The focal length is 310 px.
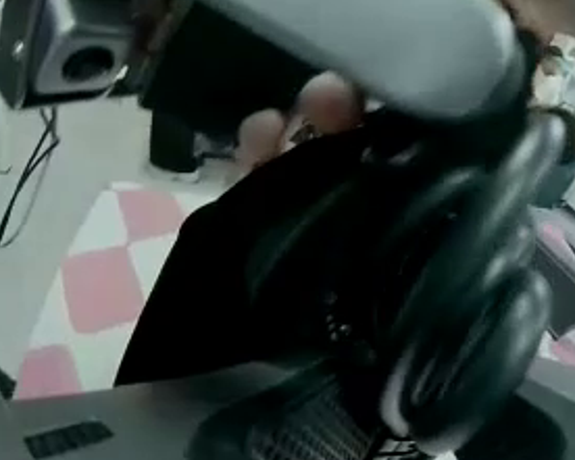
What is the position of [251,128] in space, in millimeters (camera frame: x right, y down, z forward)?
(-14, -36, 115)

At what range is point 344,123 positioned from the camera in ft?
0.302

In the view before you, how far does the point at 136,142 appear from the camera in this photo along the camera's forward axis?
75.63 inches

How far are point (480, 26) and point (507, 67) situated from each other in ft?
0.036

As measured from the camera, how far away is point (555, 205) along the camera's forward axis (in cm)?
274.3

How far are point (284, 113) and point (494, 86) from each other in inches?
3.05

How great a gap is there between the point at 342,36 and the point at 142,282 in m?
0.307

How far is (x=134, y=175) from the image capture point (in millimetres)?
1692

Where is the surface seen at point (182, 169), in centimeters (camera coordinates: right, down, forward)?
(-59.6, -32.1, 183.0)

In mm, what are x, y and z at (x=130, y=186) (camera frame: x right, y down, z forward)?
(-196, -48, 401)

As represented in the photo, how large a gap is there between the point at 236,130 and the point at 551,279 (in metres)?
0.440

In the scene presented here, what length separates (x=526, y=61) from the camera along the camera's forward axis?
0.044 meters

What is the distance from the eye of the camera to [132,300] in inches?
11.38

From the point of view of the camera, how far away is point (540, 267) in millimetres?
345

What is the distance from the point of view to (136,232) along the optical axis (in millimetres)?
350

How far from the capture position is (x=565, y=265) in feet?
1.011

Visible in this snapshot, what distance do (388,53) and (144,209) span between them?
37.7 centimetres
